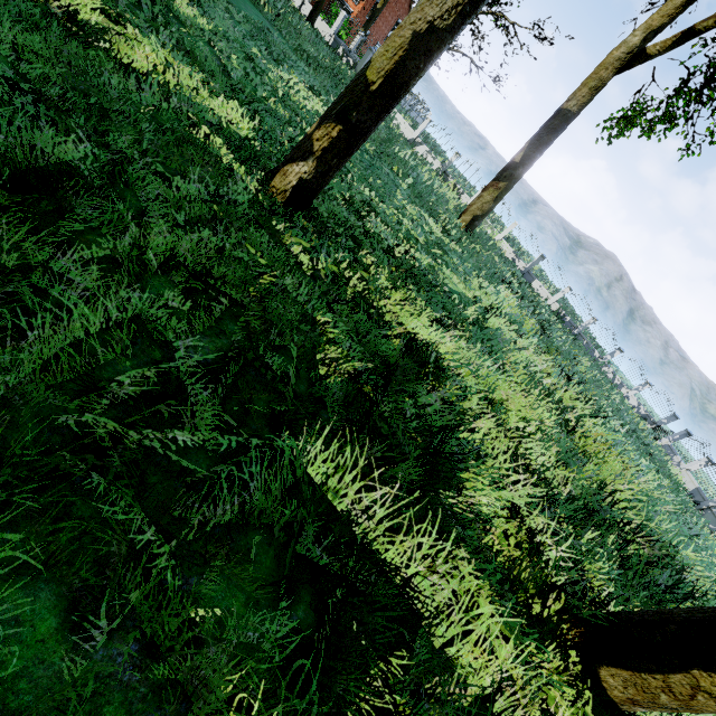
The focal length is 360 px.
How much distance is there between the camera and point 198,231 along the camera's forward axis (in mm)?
4352

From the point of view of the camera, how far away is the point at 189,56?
720cm

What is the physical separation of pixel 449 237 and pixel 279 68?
9024 mm

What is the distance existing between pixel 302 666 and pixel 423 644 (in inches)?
52.3

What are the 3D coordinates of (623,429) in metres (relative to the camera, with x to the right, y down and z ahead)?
(12.44, 3.33, 16.77)

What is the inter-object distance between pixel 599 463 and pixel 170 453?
1026 cm

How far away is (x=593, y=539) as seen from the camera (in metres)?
6.57

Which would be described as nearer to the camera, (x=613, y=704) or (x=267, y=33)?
(x=613, y=704)

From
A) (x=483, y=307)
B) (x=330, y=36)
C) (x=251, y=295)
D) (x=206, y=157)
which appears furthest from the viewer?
(x=330, y=36)

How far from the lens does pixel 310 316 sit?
476cm

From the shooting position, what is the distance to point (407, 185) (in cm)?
1616

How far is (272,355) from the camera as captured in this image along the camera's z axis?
158 inches

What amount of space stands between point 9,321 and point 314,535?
268 cm

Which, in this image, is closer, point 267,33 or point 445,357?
point 445,357

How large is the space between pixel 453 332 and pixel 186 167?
5784mm

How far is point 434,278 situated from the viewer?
10617mm

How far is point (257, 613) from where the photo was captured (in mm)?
2455

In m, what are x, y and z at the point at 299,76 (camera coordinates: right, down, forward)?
(-2.15, -10.31, 13.12)

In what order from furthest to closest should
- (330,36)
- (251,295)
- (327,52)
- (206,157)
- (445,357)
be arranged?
1. (330,36)
2. (327,52)
3. (445,357)
4. (206,157)
5. (251,295)

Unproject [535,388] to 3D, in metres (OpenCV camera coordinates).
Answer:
(4.97, 0.86, 10.04)

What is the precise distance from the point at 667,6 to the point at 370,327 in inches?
774

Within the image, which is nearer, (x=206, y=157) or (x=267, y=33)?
(x=206, y=157)

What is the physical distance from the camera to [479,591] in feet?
13.4
